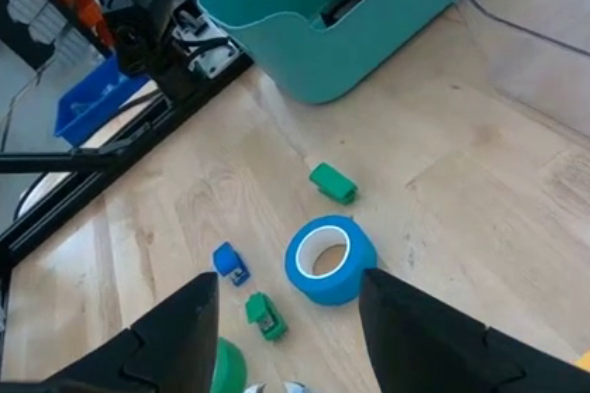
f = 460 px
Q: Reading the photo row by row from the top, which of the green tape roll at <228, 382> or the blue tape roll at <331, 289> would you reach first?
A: the blue tape roll
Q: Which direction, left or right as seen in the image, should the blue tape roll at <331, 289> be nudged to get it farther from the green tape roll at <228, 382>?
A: right
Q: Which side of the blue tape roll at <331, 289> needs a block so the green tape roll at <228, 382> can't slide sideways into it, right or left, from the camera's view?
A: left
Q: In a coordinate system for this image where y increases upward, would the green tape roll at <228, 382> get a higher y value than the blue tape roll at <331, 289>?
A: no
